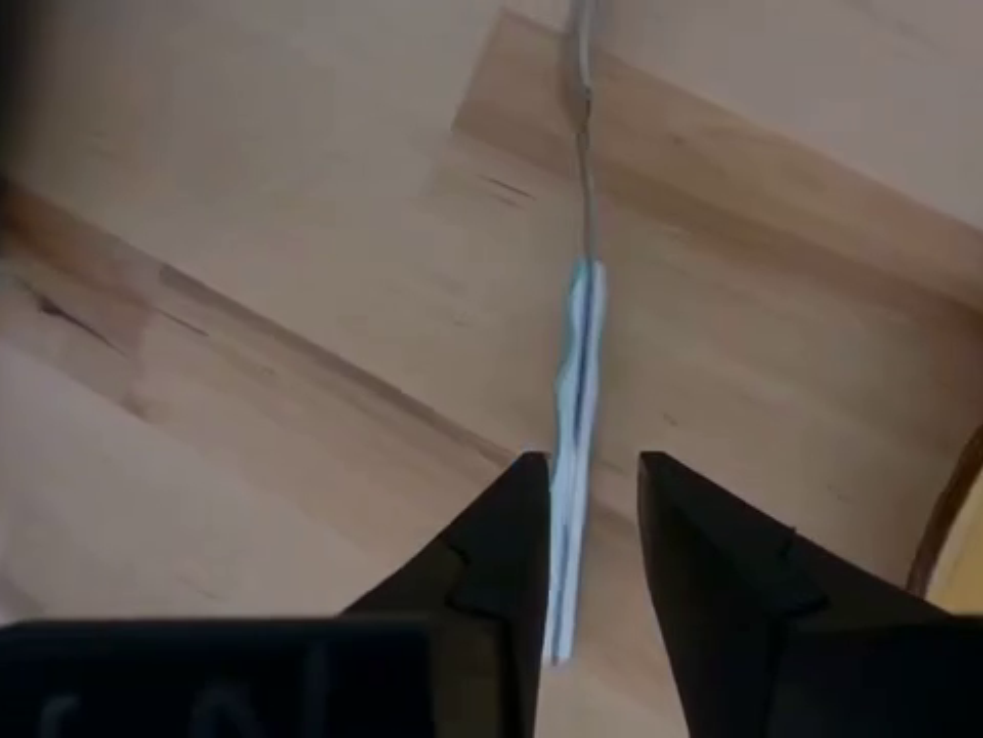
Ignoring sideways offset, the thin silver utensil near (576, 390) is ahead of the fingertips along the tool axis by 5.5 cm.
